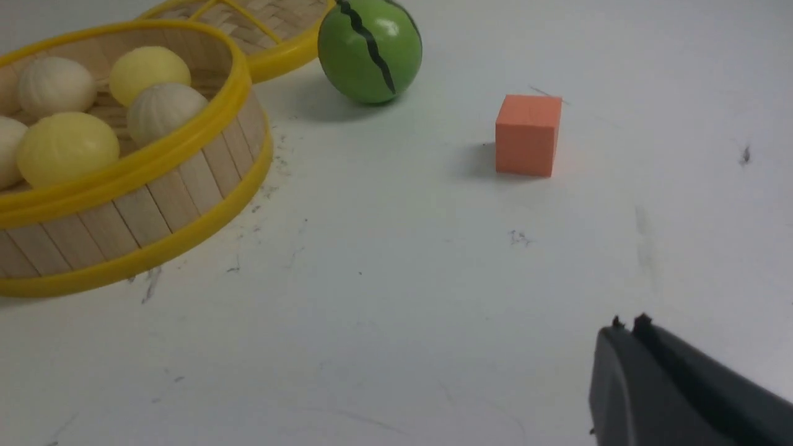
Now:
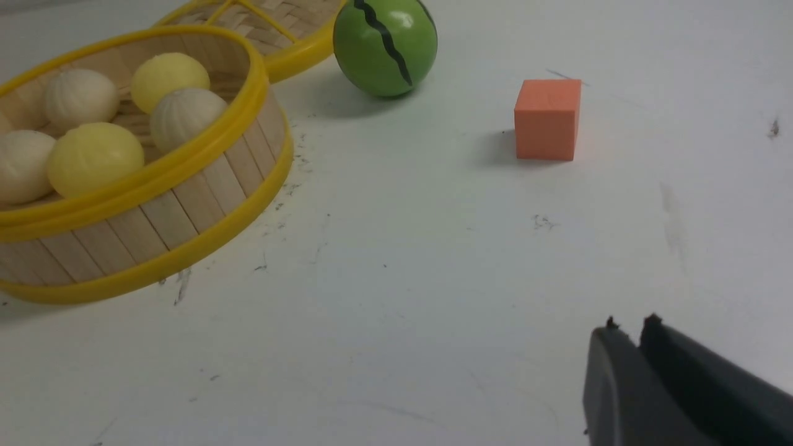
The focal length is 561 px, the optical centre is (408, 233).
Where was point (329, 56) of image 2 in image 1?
[314, 59]
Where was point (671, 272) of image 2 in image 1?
[642, 292]
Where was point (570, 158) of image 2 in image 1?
[548, 175]
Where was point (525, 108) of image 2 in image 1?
[506, 122]
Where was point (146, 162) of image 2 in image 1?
[121, 155]
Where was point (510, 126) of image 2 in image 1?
[491, 139]
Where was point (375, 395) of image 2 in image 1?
[345, 403]
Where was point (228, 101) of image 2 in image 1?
[208, 98]
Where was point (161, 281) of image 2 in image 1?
[130, 278]
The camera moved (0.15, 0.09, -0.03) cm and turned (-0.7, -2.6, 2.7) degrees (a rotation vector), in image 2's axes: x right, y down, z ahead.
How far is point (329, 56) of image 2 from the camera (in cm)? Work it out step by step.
Same point in image 1: (314, 59)
Lens distortion: small
Corrected for the turn = (314, 59) rotated by (0.7, 2.6, -2.7) degrees = (331, 57)
Shift in x = 331 − 329 = 2 px, too small to triangulate
Estimated depth ≈ 49.0 cm
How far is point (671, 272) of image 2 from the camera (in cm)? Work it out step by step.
Same point in image 1: (642, 292)
Lens distortion: small
Corrected for the turn = (642, 292) rotated by (0.7, 2.6, -2.7) degrees = (675, 274)
Shift in x = 675 − 671 = 4 px, too small to triangulate
Estimated depth ≈ 26.1 cm
